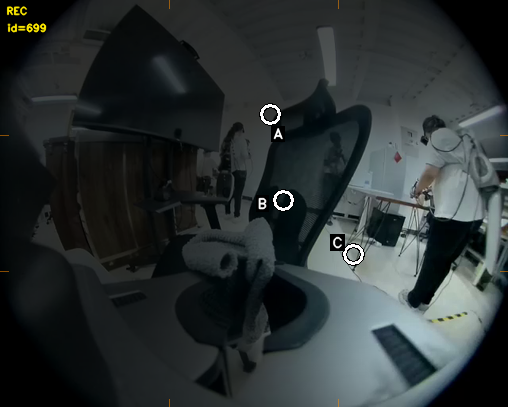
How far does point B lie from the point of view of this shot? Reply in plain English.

Roughly 436 mm.

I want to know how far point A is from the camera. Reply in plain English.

2429 mm, roughly.

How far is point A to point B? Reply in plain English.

Looks like 2856 mm.

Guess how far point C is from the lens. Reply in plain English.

Estimated at 1179 mm.

